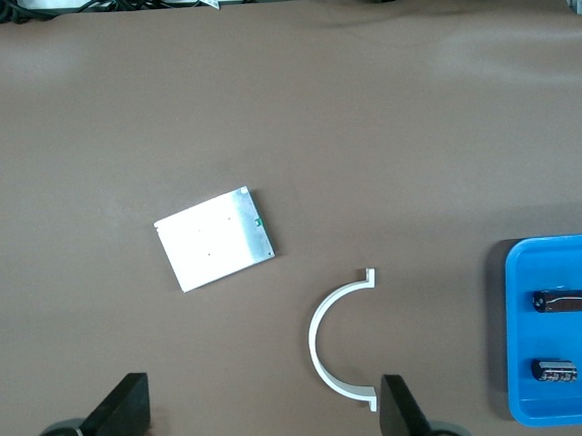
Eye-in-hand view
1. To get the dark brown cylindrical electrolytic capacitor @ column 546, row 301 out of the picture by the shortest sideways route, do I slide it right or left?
Right.
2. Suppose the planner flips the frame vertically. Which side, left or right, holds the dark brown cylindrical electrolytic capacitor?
Right.
